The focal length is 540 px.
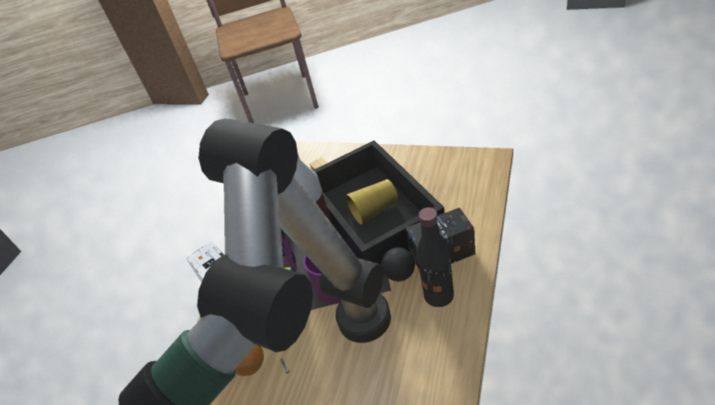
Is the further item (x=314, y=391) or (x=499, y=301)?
(x=499, y=301)

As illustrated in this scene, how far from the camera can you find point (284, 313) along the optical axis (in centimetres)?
53.1

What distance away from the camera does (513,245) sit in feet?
7.140

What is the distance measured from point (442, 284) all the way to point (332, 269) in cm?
24.8

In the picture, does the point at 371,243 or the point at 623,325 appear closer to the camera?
the point at 371,243

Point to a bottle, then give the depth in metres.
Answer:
(434, 261), 0.962 metres

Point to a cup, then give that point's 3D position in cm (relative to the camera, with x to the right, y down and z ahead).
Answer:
(371, 201), at (3.1, -0.3, 120.6)

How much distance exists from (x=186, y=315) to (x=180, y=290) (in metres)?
0.144

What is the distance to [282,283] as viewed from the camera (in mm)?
520

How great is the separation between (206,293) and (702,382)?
171.4 centimetres

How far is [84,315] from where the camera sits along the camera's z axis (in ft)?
7.653

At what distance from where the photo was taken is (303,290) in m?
0.554

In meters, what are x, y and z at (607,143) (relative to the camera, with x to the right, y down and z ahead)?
(1.145, -0.272, 2.492)

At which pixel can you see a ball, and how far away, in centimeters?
(398, 264), 107.2 centimeters

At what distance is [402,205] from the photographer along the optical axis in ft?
4.164

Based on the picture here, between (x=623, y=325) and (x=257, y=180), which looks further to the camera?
(x=623, y=325)

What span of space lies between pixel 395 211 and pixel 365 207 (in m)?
0.094

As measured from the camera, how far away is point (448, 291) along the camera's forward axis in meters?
1.034

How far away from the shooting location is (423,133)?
2.792 m

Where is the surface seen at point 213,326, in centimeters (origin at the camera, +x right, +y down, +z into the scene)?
(-14.1, 12.1, 53.3)
